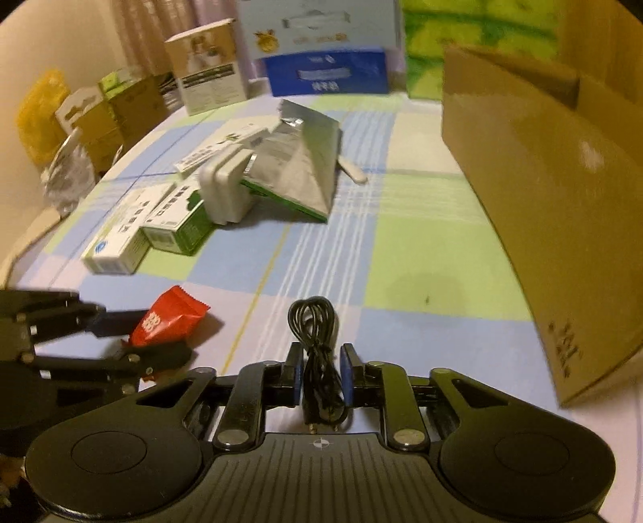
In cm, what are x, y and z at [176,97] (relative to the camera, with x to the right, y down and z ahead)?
(-72.7, -91.4, 119.4)

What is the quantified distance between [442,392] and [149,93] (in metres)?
1.513

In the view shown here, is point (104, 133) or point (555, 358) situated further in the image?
point (104, 133)

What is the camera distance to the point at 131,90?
34.76 inches

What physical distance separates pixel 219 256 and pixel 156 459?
0.212m

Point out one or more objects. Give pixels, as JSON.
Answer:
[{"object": "coiled black cable", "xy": [317, 334]}]

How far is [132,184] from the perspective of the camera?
1.219 feet

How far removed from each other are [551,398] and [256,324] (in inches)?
7.78

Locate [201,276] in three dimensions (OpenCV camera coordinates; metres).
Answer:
(-0.097, -0.001, 0.231)

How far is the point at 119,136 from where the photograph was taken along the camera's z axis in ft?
2.924

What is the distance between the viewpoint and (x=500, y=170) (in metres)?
0.191

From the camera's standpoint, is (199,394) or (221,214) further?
(221,214)

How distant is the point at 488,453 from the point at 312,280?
6.92 inches

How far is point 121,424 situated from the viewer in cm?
5.2

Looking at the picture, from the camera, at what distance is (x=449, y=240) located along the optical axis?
22.3cm

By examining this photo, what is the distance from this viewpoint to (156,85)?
1.052m

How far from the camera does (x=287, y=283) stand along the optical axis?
215mm

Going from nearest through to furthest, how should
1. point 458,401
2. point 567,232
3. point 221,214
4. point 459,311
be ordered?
point 458,401 → point 567,232 → point 459,311 → point 221,214
